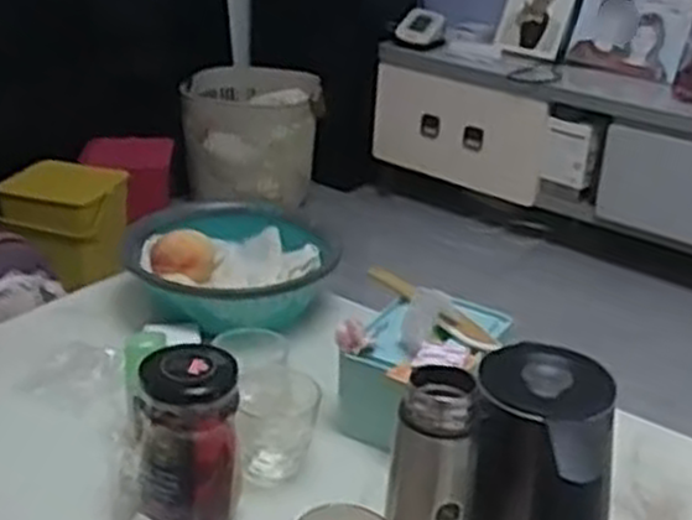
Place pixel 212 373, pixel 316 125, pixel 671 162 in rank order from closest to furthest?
pixel 212 373 < pixel 671 162 < pixel 316 125

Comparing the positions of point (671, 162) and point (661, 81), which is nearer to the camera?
point (671, 162)

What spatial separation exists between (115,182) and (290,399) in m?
1.22

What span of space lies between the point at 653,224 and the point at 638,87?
1.257ft

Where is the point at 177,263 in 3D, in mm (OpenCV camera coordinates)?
(-208, 4, 1183)

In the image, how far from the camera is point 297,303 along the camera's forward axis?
116.8 centimetres

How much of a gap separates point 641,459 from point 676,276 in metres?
1.32

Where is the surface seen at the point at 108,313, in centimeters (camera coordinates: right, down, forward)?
(-29.2, 6.6, 117.0)

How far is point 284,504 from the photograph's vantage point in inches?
35.85

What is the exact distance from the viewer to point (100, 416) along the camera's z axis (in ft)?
3.21

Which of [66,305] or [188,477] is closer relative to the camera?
[188,477]

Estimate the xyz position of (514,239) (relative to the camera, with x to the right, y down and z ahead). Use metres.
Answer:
(0.436, -0.053, 2.536)

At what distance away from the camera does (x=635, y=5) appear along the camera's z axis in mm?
2335

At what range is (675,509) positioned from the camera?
3.013ft

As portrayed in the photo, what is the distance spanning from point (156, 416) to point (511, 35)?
1.96 metres

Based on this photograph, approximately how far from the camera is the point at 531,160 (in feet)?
7.78

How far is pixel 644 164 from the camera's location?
2185 millimetres

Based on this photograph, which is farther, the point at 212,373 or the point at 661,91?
the point at 661,91

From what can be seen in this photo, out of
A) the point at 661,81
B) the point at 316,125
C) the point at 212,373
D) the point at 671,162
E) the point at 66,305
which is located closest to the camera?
the point at 212,373

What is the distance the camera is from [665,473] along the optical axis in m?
0.97

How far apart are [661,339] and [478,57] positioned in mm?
831

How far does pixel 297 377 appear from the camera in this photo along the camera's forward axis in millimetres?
958

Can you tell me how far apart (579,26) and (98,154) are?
1227 mm
